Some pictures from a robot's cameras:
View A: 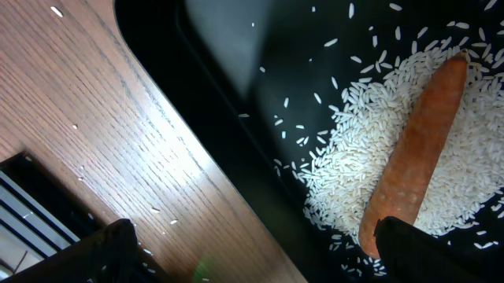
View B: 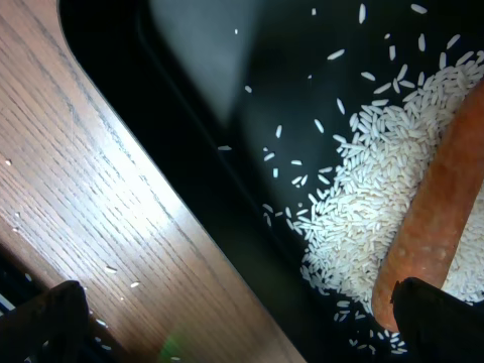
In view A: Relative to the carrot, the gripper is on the left.
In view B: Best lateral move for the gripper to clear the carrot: left.
